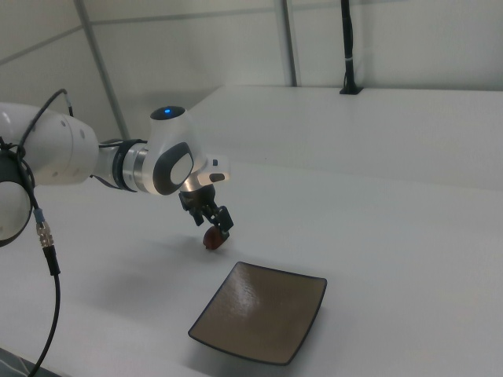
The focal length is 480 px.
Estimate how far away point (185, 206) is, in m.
1.154
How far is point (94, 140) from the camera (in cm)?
71.7
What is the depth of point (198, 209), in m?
1.109
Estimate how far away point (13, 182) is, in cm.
54.6
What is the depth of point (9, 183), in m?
0.541
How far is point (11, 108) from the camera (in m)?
0.618
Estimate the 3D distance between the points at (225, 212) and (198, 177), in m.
0.114
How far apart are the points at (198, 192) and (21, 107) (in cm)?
45.7
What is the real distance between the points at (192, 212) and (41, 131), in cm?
53.2
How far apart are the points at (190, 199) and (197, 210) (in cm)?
7.8
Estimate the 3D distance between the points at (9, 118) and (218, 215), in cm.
52.7
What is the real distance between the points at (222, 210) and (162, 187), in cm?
20.0
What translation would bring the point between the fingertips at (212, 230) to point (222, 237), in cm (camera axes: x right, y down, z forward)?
2.7, 1.3, -4.3
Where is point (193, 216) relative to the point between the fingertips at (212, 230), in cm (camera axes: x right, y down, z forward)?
-4.6, -3.4, -0.1
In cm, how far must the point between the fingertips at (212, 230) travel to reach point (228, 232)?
6.0
